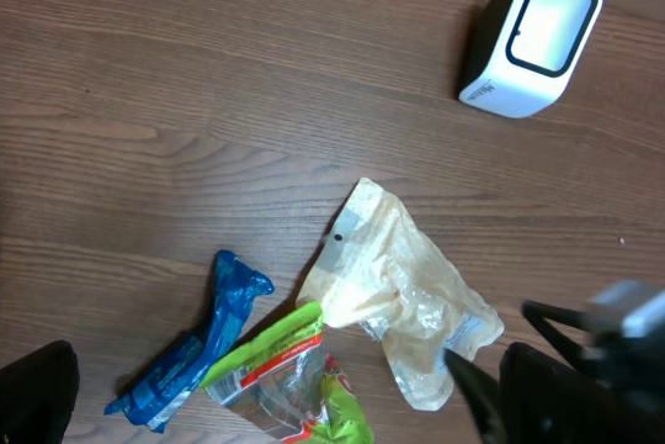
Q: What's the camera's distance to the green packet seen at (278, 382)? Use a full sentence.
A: The green packet seen at (278, 382) appears at a camera distance of 13.6 inches.
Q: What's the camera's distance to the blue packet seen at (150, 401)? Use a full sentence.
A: The blue packet seen at (150, 401) appears at a camera distance of 13.5 inches.
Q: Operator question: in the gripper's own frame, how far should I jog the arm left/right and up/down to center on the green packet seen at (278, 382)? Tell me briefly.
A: Shift 0.1 inches to the left and 8.0 inches down.
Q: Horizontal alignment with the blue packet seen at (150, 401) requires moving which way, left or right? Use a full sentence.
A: With the gripper as reference, the blue packet seen at (150, 401) sits to the left.
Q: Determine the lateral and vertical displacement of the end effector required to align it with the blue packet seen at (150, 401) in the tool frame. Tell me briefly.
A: Go 4.5 inches to the left and 8.5 inches down.
